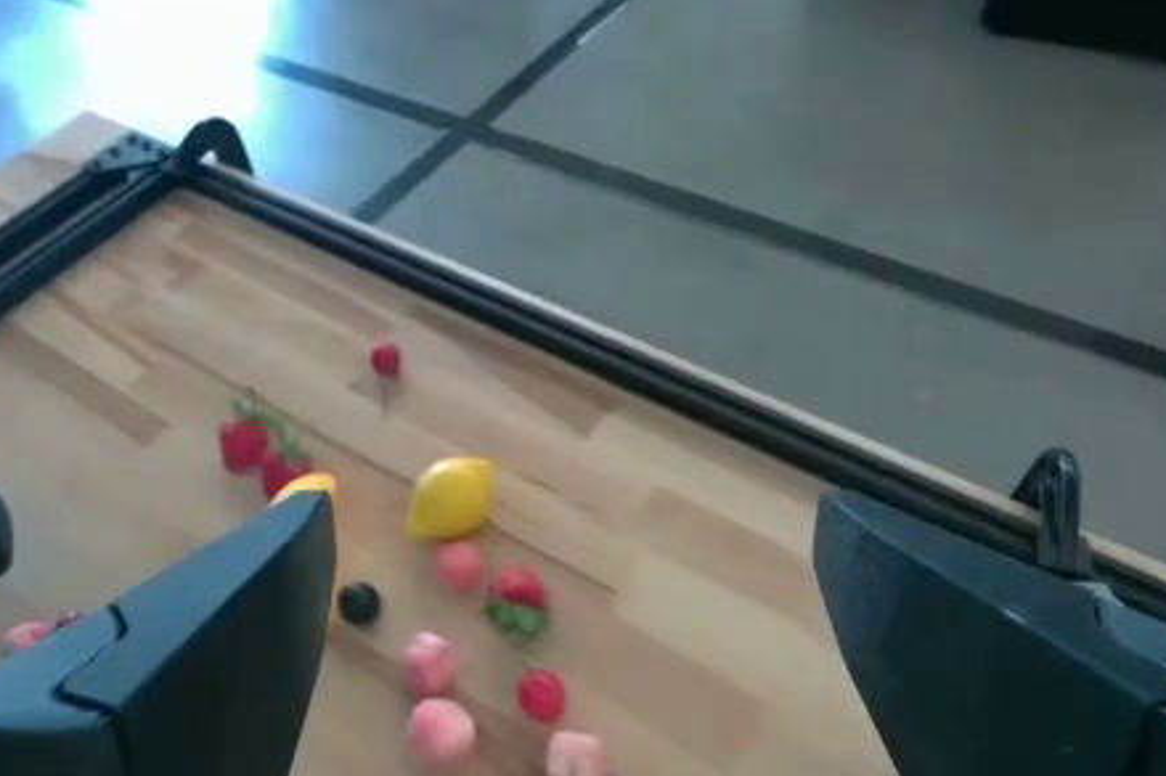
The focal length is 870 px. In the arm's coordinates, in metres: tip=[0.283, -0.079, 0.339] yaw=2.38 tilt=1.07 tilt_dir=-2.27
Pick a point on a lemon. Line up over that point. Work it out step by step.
Lemon: at (454, 485)
Spot straight below the gripper: below the picture
Gap right in the picture ~ -0.084 m
Gap up in the picture ~ 0.217 m
Picture right, in the arm's axes = (cos(yaw), sin(yaw)) = (cos(2.38), sin(2.38)) = (-0.724, 0.690)
Picture up, in the arm's axes = (-sin(yaw), cos(yaw)) = (-0.690, -0.724)
Move = gap right * picture right + gap up * picture up = -0.084 * (-0.724, 0.690) + 0.217 * (-0.690, -0.724) = (-0.089, -0.215) m
Target = tip + move = (0.283, -0.079) + (-0.089, -0.215) = (0.194, -0.294) m
Distance to move = sqrt((-0.089)**2 + (-0.215)**2) = 0.233 m
Lined up already (within 0.02 m)? 0.233 >= 0.02, so no
